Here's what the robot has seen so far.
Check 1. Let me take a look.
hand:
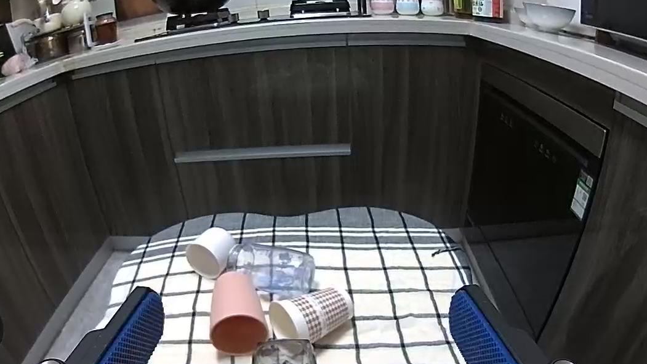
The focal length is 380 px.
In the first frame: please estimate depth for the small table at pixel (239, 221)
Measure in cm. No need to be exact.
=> 74 cm
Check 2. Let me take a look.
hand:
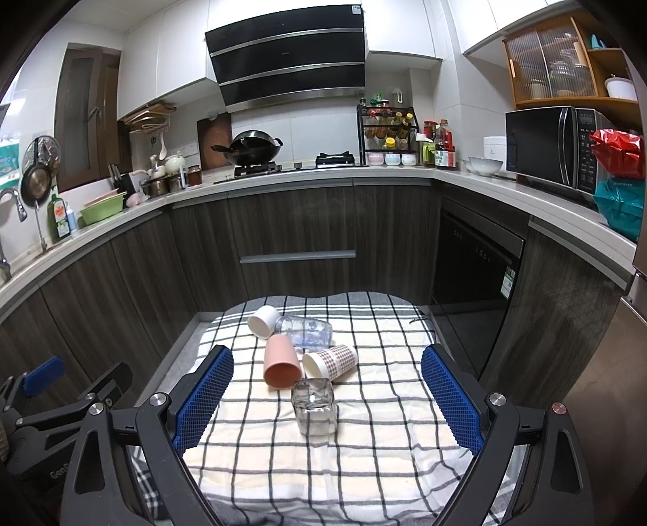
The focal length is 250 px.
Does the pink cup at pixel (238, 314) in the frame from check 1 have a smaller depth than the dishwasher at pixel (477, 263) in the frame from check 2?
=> Yes
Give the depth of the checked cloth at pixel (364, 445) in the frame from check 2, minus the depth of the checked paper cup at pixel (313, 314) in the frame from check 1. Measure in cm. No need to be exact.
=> -11 cm
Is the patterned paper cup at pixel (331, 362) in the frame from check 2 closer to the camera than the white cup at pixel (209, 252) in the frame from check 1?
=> Yes
